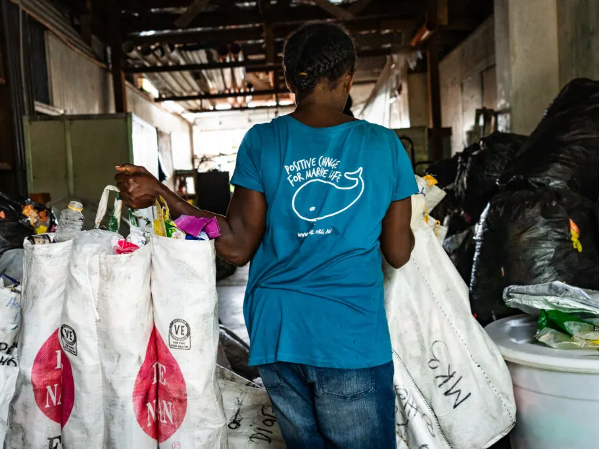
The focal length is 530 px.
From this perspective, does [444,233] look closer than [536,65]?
Yes

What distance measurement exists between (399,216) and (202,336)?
1.64ft

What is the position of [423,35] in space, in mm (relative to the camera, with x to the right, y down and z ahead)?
(1492, -2276, 6462)

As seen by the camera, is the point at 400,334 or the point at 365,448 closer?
the point at 365,448

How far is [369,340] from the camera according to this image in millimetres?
1101

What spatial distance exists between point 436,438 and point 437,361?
22 cm

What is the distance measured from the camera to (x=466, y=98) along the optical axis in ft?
27.4

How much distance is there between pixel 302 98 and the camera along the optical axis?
3.89 ft

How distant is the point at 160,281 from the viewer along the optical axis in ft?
3.76

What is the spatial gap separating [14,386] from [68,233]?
0.60 metres

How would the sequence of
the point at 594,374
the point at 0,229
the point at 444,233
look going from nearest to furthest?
1. the point at 594,374
2. the point at 444,233
3. the point at 0,229

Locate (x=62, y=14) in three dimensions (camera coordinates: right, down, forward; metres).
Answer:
(-2.72, -2.41, 6.09)

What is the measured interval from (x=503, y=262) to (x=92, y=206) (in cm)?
326

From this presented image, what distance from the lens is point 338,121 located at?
1155mm

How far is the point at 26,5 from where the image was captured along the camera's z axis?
4838 mm

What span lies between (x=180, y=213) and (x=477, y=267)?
4.43 ft

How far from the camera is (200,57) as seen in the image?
7.96 m

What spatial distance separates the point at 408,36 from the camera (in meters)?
7.80

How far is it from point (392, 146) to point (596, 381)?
2.78 feet

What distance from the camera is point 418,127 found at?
627 cm

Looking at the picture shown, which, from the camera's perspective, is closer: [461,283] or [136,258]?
[136,258]

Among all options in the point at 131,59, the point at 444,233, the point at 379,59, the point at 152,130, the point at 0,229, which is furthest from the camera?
the point at 379,59

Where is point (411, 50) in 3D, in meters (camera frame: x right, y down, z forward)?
(1.51, -2.36, 7.29)
